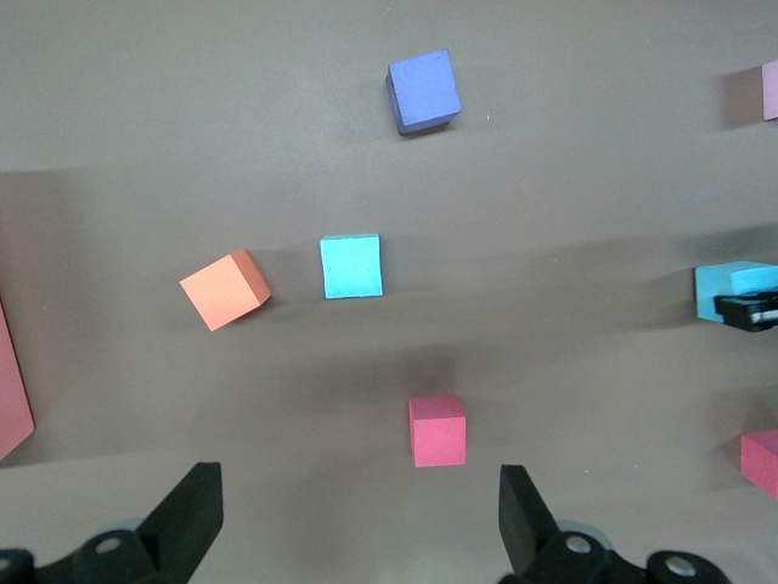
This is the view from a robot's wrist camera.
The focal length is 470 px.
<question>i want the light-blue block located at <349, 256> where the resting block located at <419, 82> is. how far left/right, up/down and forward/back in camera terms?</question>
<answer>0.070 metres to the right, 0.163 metres up, 0.032 metres back</answer>
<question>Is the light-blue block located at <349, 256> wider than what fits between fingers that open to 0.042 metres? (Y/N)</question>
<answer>Y</answer>
